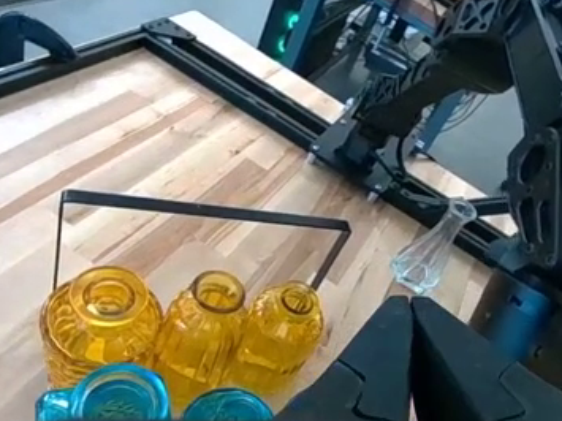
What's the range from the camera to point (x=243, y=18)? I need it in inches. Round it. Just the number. 124
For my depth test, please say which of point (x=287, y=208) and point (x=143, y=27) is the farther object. point (x=143, y=27)
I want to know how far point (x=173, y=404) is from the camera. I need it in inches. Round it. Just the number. 15
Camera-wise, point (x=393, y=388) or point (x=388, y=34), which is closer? point (x=393, y=388)
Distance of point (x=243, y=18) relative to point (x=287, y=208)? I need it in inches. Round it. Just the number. 107
